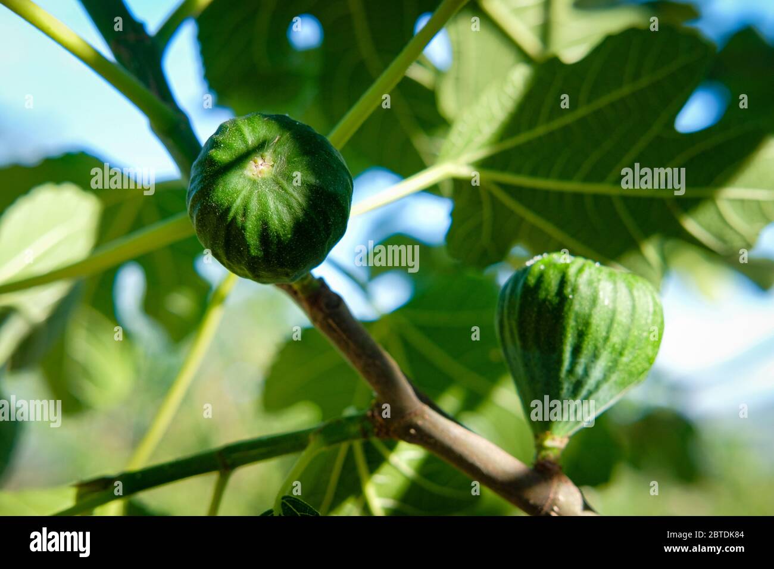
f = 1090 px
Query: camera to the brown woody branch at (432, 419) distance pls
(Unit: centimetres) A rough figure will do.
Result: It's roughly 26 centimetres from the lens.
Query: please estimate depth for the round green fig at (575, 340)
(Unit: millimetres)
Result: Estimated at 256 millimetres.
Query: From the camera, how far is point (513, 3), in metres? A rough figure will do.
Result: It's roughly 0.38 metres from the lens.
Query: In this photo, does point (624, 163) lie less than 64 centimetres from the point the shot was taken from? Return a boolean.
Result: true
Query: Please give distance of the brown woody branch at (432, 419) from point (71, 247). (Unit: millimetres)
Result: That's roughly 180 millimetres.
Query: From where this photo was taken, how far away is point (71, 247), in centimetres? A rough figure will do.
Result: Close to 38 centimetres.
